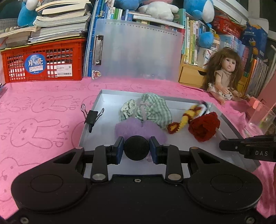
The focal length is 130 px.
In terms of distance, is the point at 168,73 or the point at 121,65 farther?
the point at 168,73

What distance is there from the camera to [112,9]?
12.85 inches

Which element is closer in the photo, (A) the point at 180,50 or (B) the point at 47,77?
(B) the point at 47,77

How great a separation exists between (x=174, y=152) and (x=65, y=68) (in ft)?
1.400

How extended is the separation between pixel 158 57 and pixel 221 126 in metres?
0.314

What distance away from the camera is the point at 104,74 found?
0.404 meters

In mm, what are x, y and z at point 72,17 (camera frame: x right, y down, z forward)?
(-200, -282, 283)

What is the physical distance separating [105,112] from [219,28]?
69.9 centimetres

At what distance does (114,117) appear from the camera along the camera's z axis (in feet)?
0.809

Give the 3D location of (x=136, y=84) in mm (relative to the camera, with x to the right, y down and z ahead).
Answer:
(-5, -81, 417)

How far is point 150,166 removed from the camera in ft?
0.552

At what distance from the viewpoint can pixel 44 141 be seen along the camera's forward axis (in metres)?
0.166

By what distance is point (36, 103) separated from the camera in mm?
248

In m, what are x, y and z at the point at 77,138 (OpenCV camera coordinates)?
(-0.098, 0.048, 0.192)

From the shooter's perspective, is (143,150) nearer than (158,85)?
Yes

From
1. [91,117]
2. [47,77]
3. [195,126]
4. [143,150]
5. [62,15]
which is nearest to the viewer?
[143,150]

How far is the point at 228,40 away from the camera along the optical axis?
1.536ft

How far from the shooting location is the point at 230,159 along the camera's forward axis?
18.7 cm

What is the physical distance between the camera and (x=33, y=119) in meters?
0.200

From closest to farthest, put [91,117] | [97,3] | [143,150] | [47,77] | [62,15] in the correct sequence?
[143,150]
[91,117]
[62,15]
[97,3]
[47,77]

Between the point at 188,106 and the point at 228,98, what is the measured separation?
31.1cm

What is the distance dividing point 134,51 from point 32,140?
0.395 m

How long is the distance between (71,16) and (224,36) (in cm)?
70.8
